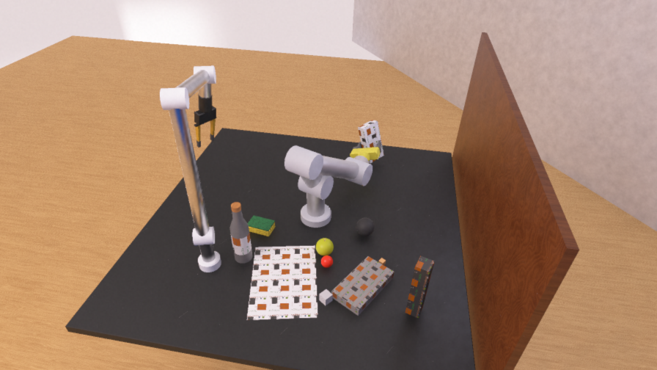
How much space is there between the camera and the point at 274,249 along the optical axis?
4.734 ft

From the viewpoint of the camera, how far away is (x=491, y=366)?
1006 millimetres

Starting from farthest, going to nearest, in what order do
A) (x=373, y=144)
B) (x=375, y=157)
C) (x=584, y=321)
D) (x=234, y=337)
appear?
(x=584, y=321)
(x=373, y=144)
(x=375, y=157)
(x=234, y=337)

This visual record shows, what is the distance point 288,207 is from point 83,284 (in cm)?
156.1

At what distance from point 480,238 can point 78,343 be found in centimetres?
203.3

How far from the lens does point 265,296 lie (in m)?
1.282

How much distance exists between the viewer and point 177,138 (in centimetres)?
108.4

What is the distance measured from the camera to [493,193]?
118.5 centimetres

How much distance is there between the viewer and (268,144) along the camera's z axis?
200.6 cm

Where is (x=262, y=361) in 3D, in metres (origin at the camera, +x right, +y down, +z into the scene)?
(-0.180, 0.478, 1.113)

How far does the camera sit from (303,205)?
1.642 metres

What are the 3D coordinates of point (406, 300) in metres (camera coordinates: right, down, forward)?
(0.244, 0.360, 1.281)

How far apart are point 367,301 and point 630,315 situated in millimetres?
1923

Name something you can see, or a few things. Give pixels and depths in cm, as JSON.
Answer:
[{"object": "bottle", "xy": [240, 235], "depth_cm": 131.4}, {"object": "box", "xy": [370, 136], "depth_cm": 179.6}]

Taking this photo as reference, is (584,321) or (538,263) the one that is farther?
(584,321)

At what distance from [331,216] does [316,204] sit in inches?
4.75

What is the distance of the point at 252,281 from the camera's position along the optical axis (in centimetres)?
133.0
